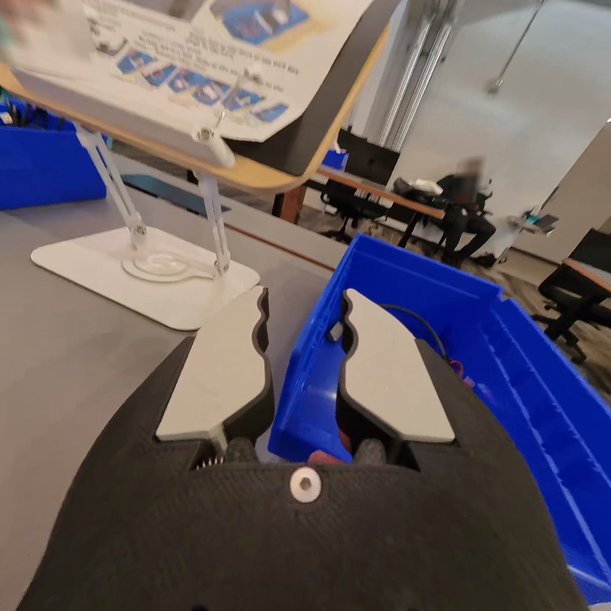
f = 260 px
Seen from the camera, of point x=99, y=406 and point x=10, y=496 the further one is point x=99, y=406.
From the lens, point x=266, y=176 is about 20.1 cm away.
Measured from the camera, point x=581, y=491 is 16.8 cm away.
The estimated depth of point x=133, y=190 from the camera is 53.5 cm.
The extra depth of point x=77, y=417 over point x=220, y=445 is 11.1 cm.
The estimated distance from point x=220, y=445 to point x=10, y=496 is 16.8 cm.
